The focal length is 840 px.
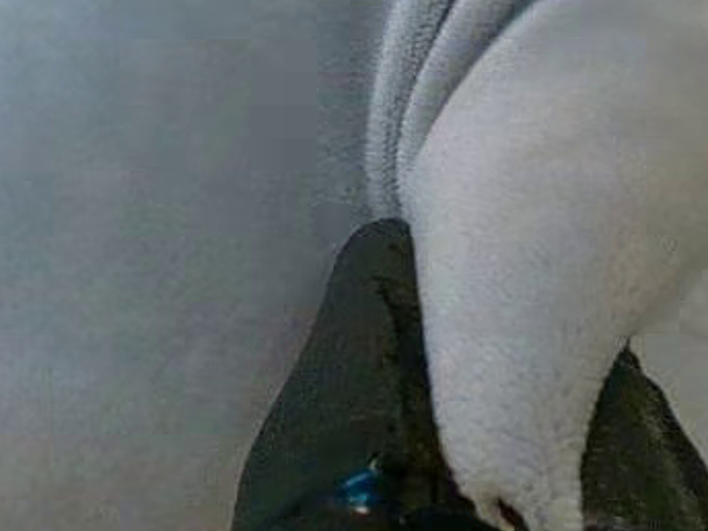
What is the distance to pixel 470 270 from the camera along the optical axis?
0.225 ft

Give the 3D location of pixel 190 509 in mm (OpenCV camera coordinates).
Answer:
(-18, 26, 94)

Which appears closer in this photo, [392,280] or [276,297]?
[392,280]

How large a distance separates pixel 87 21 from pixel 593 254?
0.209 feet

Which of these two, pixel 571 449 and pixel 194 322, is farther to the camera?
pixel 194 322

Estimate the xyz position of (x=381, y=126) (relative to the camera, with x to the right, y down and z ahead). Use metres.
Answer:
(0.003, -0.016, 0.098)

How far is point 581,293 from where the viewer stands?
0.220 ft

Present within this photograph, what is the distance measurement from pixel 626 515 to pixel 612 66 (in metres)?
0.047

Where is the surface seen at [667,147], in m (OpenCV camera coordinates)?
(0.032, -0.012, 0.083)

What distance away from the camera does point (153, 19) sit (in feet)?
0.317

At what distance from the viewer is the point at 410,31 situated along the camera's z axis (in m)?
0.097

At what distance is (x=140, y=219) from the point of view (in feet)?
0.313

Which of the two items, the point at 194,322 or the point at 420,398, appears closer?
the point at 420,398

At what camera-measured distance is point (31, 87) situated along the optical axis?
0.312ft

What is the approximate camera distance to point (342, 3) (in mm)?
99

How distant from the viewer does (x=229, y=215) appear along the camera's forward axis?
0.097 m

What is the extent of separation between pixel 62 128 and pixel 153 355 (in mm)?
28

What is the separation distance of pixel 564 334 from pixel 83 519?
0.185 feet

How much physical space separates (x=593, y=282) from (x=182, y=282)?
48 mm

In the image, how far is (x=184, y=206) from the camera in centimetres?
9.6

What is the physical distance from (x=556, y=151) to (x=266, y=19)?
41 millimetres
